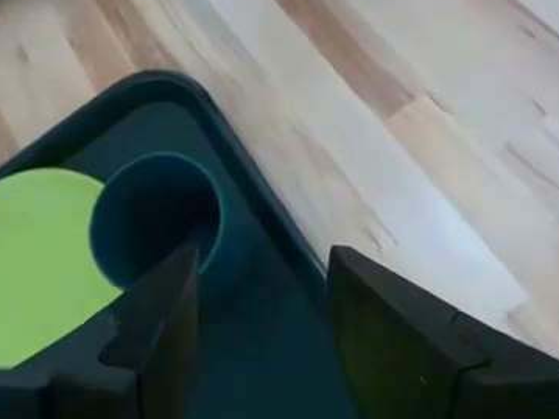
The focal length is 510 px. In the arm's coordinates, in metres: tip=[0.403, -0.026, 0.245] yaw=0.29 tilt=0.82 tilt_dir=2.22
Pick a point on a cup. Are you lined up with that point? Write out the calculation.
Cup: pixel (165, 209)
Going straight down, the gripper lands at: (368, 351)
Error right in the image ≈ -0.117 m
Error up in the image ≈ 0.090 m
Image right, in the arm's axes = (cos(yaw), sin(yaw)) = (cos(0.29), sin(0.29)) = (0.958, 0.286)
Image up, in the arm's axes = (-sin(yaw), cos(yaw)) = (-0.286, 0.958)
Move = error right * image right + error up * image up = -0.117 * (0.958, 0.286) + 0.090 * (-0.286, 0.958) = (-0.138, 0.053) m
Target = tip + move = (0.403, -0.026) + (-0.138, 0.053) = (0.265, 0.027) m
Length of the move = sqrt((-0.138)^2 + 0.053^2) = 0.148 m
Lined up (within 0.02 m)? 0.148 >= 0.02, so no
